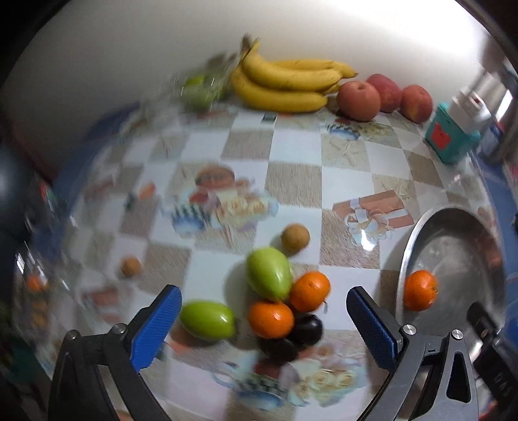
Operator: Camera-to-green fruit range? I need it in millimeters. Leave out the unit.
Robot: 150
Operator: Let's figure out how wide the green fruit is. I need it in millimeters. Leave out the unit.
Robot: 38
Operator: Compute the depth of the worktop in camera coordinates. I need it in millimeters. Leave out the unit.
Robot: 247
